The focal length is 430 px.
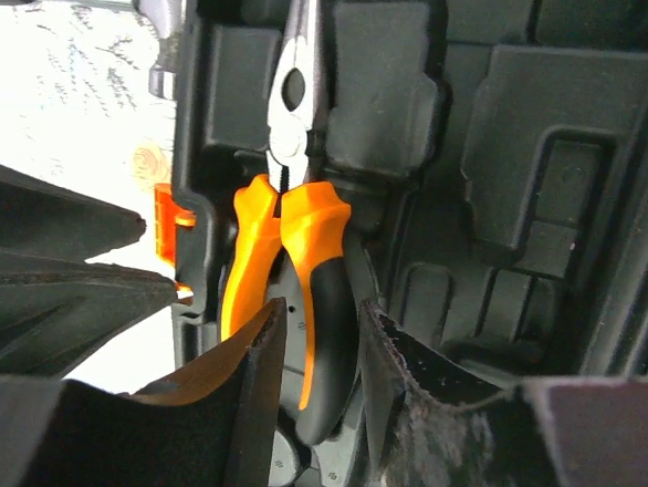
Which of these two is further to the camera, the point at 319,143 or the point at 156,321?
the point at 156,321

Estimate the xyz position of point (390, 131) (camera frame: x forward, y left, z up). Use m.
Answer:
(0.126, -0.019, 0.032)

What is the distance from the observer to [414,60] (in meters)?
0.120

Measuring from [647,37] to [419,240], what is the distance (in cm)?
8.0

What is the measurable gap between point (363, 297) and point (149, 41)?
14.5 cm

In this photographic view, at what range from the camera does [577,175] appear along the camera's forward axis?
11.0cm

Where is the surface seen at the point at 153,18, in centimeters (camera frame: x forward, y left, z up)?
(16.8, 6.6, 8.7)

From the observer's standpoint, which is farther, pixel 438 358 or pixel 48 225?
pixel 48 225

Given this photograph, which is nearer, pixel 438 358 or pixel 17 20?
pixel 438 358

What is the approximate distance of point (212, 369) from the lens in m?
0.084

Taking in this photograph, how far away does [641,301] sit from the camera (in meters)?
0.104

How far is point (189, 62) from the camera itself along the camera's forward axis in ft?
0.481

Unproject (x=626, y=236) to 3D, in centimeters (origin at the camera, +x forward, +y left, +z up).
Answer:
(10.3, -7.3, 0.2)

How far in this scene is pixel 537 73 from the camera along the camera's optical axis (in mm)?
108

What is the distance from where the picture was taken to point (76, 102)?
0.718ft

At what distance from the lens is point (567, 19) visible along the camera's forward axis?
11.7 cm

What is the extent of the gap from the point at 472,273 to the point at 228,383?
3.77 inches

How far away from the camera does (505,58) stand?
11.0cm

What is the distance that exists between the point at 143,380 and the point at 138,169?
0.120m

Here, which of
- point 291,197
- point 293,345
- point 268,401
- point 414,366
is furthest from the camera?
point 293,345

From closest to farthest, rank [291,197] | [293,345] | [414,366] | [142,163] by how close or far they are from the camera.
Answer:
[414,366]
[291,197]
[293,345]
[142,163]

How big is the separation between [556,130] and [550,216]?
22 millimetres

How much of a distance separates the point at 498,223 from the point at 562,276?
2.3 centimetres
